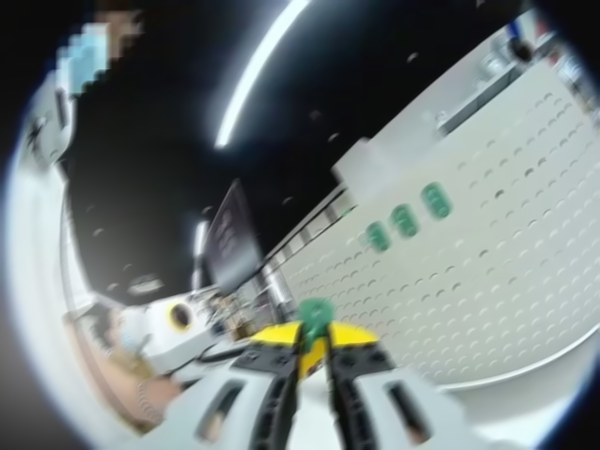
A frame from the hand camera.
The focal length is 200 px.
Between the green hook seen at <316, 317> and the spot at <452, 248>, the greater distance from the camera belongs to the spot at <452, 248>.
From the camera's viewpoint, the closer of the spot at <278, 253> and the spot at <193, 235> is the spot at <193, 235>.
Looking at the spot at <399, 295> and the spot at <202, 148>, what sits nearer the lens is the spot at <399, 295>.
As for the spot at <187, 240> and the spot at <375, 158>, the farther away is the spot at <187, 240>.
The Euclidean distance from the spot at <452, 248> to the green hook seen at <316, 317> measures 19 cm.
